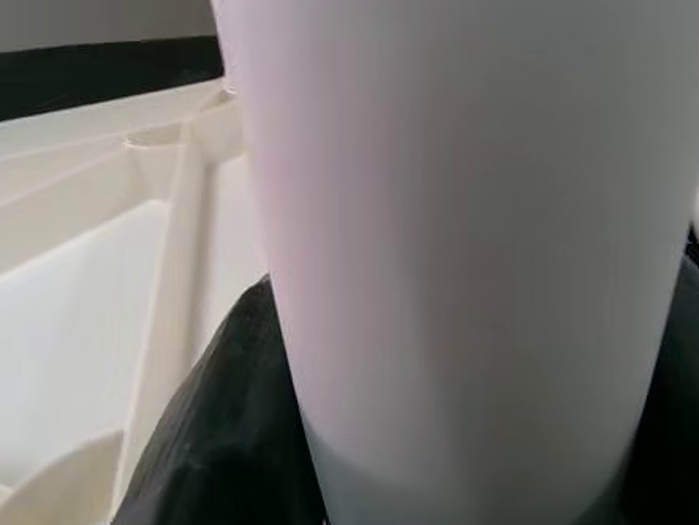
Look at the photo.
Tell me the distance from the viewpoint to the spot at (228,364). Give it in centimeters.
6.6 centimeters
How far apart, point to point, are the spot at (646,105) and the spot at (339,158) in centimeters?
2.5 centimeters
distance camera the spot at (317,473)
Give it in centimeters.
6.8 centimeters
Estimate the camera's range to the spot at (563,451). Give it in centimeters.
5.6 centimeters
